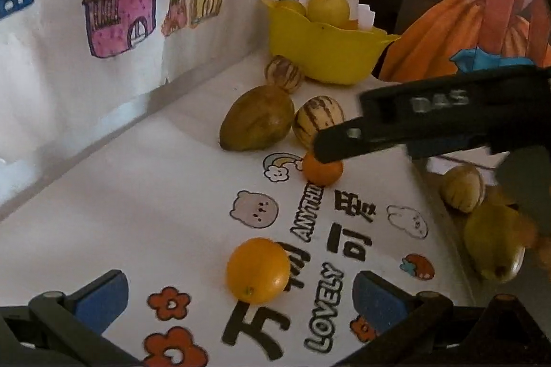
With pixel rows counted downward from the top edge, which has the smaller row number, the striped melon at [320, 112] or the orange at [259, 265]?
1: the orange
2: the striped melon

2

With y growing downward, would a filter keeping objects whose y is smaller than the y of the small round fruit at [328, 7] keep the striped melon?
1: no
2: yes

1

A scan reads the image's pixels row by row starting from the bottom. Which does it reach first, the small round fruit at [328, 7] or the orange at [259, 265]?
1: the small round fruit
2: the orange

2

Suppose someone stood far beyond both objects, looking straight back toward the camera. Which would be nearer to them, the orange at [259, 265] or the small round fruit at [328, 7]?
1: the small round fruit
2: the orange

1

